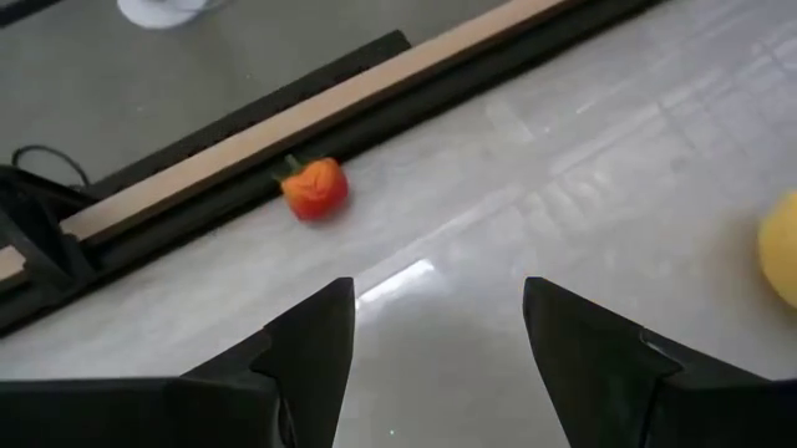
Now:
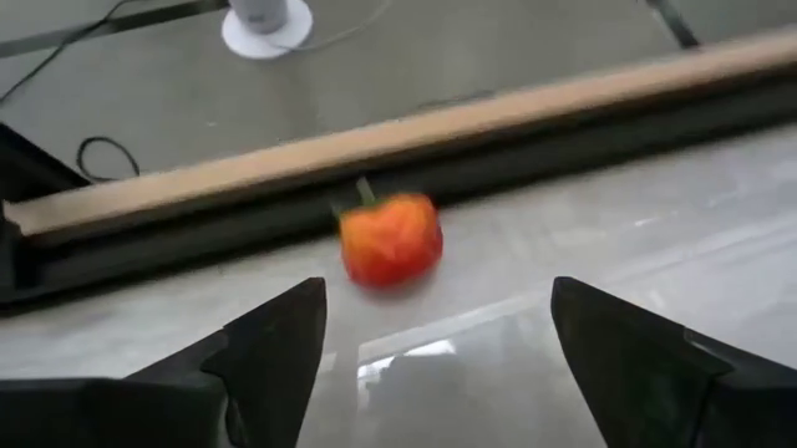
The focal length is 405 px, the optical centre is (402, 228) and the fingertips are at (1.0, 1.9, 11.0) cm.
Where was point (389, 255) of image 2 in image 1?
[315, 199]
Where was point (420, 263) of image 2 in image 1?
[335, 199]
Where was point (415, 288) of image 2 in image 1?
[340, 214]
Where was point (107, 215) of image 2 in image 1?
[126, 217]
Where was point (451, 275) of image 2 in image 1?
[373, 201]
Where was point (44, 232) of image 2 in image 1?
[91, 236]
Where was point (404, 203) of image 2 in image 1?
[316, 166]
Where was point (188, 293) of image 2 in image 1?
[198, 252]
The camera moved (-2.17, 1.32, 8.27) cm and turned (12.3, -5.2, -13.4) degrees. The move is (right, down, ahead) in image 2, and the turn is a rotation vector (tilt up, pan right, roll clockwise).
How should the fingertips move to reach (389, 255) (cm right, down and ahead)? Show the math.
Same point in image 1: (315, 199)
Lens distortion: small
Corrected for the turn = (315, 199) rotated by (-12.3, 5.2, 13.4) degrees = (351, 270)
Parallax in x = 351 - 389 = -38 px
Pixels from centre = 351 - 402 = -51 px
Depth = (focal length * move right - pixels from centre * move ahead) / parallax = (405 * (-2.17) - (-51) * 8.27) / (-38) = (-878.85 - (-421.77)) / (-38) = -457.08 / (-38) = 12.0 cm
Right of the camera = (x - centre x) * depth / focal length = (389 - 402) * 12.0 / 405 = -0.4 cm
Down from the camera = (y - centre y) * depth / focal length = (255 - 228) * 12.0 / 405 = 0.8 cm
From the fingertips = (right, down, depth) - fingertips = (-0.4, 0.8, 12.0) - (1.0, 1.9, 11.0) = (-1.4, -1.1, 1.0) cm
Between the fingers? maybe
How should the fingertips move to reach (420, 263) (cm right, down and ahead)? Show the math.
Same point in image 1: (335, 199)
Lens distortion: small
Corrected for the turn = (335, 199) rotated by (-12.3, 5.2, 13.4) degrees = (370, 275)
Parallax in x = 370 - 420 = -50 px
Pixels from centre = 370 - 402 = -32 px
Depth = (focal length * move right - pixels from centre * move ahead) / parallax = (405 * (-2.17) - (-32) * 8.27) / (-50) = (-878.85 - (-264.64)) / (-50) = -614.21 / (-50) = 12.3 cm
Right of the camera = (x - centre x) * depth / focal length = (420 - 402) * 12.3 / 405 = 0.5 cm
Down from the camera = (y - centre y) * depth / focal length = (263 - 228) * 12.3 / 405 = 1.1 cm
From the fingertips = (right, down, depth) - fingertips = (0.5, 1.1, 12.3) - (1.0, 1.9, 11.0) = (-0.5, -0.8, 1.3) cm
Between the fingers? no
